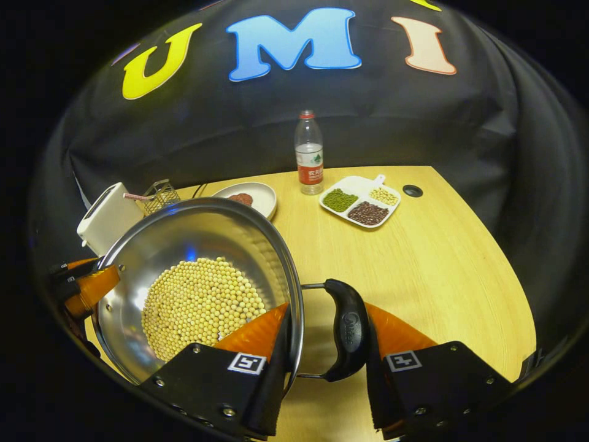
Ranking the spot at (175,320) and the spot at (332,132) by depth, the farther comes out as the spot at (332,132).
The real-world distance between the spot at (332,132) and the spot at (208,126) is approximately 36.7cm.
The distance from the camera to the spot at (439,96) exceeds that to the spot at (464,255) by 6.6cm.
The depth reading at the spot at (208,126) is 49.1cm.
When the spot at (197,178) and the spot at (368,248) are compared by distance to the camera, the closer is the spot at (368,248).
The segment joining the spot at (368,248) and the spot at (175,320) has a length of 33.0cm.
